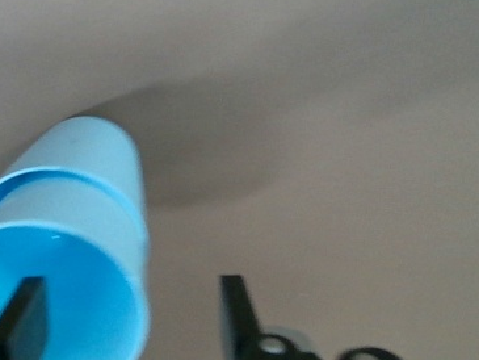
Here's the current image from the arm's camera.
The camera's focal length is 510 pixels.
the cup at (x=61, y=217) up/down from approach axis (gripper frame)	Up 0.023 m
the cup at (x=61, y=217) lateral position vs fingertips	Left 0.025 m
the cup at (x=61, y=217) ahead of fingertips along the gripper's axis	0.010 m
